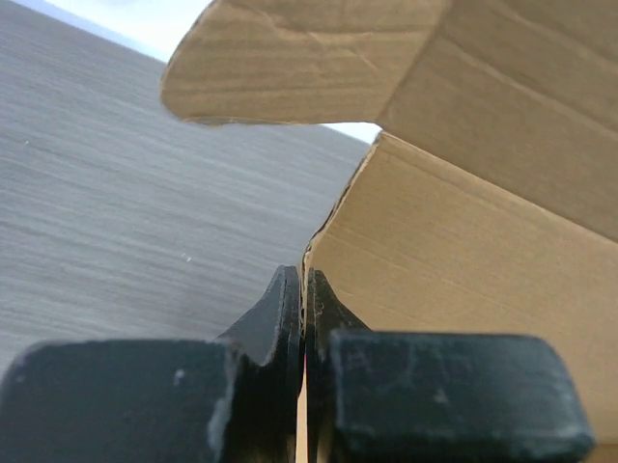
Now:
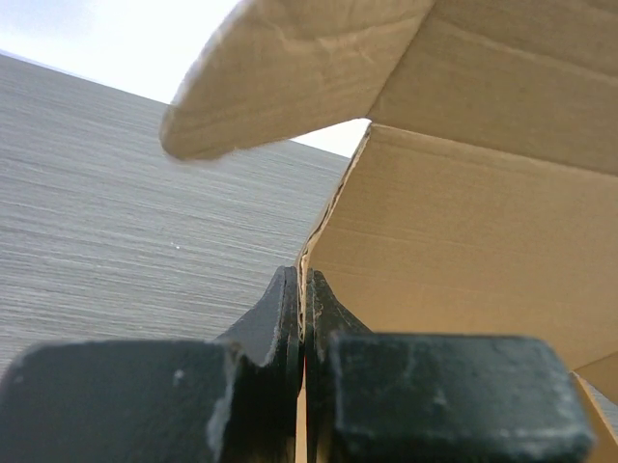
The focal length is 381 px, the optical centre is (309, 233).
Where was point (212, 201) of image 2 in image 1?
[232, 204]
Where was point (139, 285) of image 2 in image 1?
[147, 299]
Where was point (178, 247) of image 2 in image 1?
[189, 259]
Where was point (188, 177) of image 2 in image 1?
[211, 175]
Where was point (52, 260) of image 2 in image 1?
[69, 268]
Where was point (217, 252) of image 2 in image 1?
[227, 266]
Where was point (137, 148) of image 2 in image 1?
[164, 136]
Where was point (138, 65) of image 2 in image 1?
[176, 28]
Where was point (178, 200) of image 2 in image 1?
[197, 202]
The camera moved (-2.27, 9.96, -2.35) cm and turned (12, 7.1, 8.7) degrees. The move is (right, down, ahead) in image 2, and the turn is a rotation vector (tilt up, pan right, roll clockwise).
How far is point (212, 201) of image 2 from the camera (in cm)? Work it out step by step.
Match in image 1: (232, 204)
Lens distortion: small
Without the rotation = (232, 204) rotated by (-12, -7.1, -8.7) degrees = (183, 301)
Shift in y = 301 - 201 = 100 px
Pixels from centre = 301 - 233 = 68 px
Depth = (focal length * move down - pixels from centre * move ahead) / shift = (381 * 9.96 - 68 * (-2.35)) / 100 = (3794.76 - (-159.8)) / 100 = 3954.56 / 100 = 39.5 cm
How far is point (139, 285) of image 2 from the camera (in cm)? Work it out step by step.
Match in image 1: (147, 299)
Lens distortion: small
Without the rotation = (147, 299) rotated by (-12, -7.1, -8.7) degrees = (94, 425)
Shift in y = 425 - 285 = 140 px
Pixels from centre = 425 - 233 = 192 px
Depth = (focal length * move down - pixels from centre * move ahead) / shift = (381 * 9.96 - 192 * (-2.35)) / 140 = (3794.76 - (-451.2)) / 140 = 4245.96 / 140 = 30.3 cm
